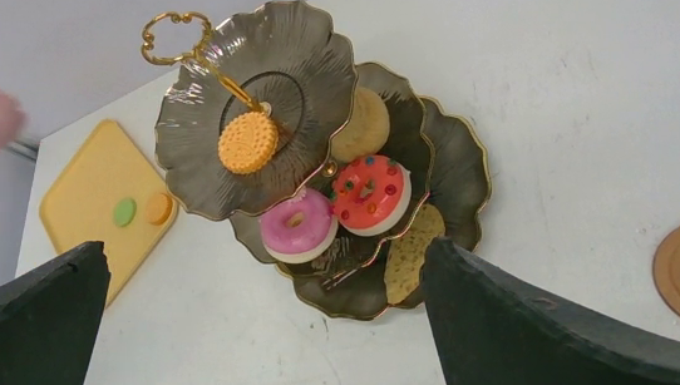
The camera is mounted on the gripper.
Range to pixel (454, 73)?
63cm
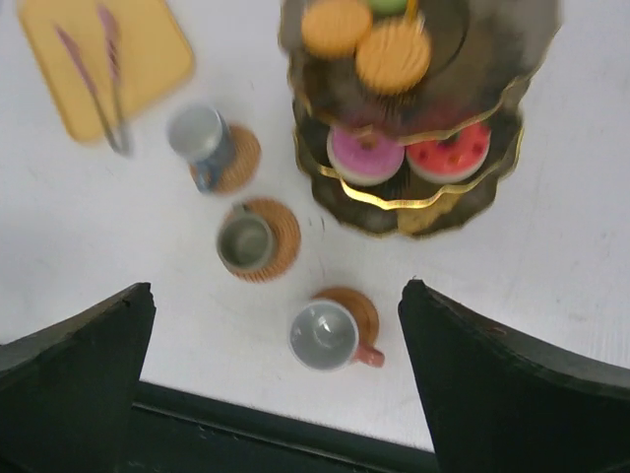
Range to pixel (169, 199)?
57cm
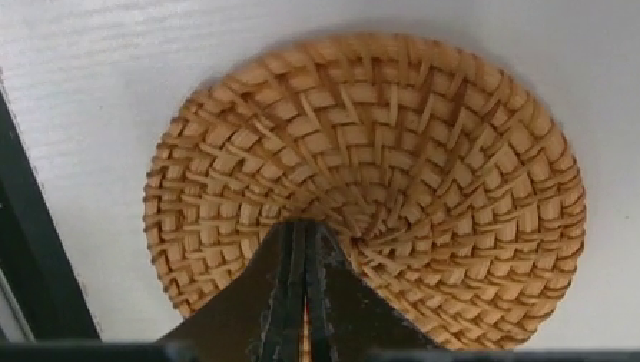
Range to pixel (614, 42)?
13cm
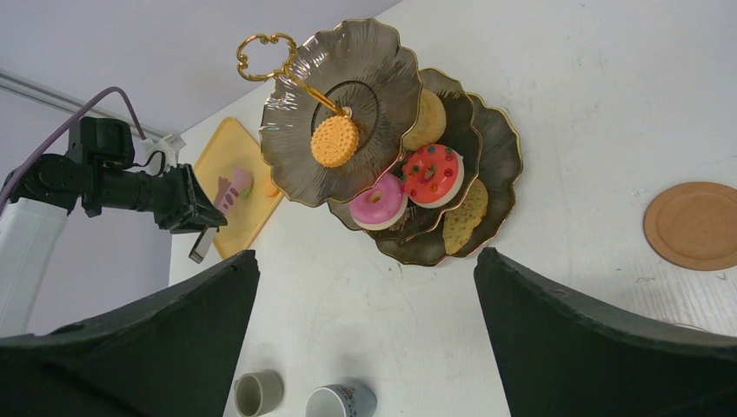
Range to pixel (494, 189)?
47cm
